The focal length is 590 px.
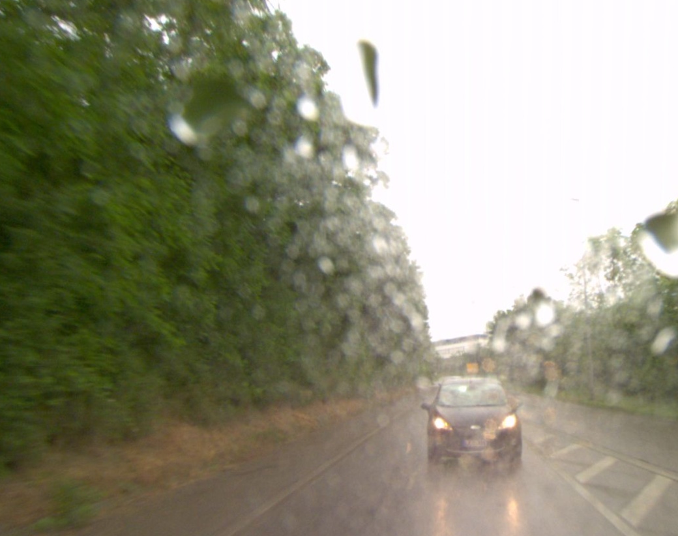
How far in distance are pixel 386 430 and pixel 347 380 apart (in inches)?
360

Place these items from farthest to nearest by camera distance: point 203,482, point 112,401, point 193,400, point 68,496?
point 193,400, point 203,482, point 112,401, point 68,496

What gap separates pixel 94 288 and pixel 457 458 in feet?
22.2

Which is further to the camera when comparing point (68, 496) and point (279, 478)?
point (279, 478)

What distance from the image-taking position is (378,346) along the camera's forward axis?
40479 mm

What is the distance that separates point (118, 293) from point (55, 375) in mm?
1340

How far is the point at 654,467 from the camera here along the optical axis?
871cm

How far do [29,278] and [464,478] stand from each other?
647 cm

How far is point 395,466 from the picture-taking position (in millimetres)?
10466

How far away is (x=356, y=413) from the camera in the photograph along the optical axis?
24.5 m

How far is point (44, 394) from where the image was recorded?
7524 millimetres

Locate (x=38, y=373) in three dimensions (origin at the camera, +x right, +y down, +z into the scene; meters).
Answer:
(-3.37, 1.29, 7.58)

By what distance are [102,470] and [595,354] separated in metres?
29.9

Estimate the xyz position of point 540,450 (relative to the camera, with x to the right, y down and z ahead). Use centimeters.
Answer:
(418, 370, 1129)

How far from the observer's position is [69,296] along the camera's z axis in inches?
332

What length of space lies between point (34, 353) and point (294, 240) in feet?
40.2

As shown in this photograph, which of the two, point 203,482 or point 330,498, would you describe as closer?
point 330,498

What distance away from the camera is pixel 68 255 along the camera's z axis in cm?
859

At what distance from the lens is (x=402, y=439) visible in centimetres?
1487

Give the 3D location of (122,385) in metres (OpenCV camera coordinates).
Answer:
(-3.18, 1.84, 9.66)

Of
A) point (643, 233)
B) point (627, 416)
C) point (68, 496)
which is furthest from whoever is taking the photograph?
point (643, 233)

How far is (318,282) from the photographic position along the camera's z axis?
27.3m

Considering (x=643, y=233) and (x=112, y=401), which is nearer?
(x=112, y=401)
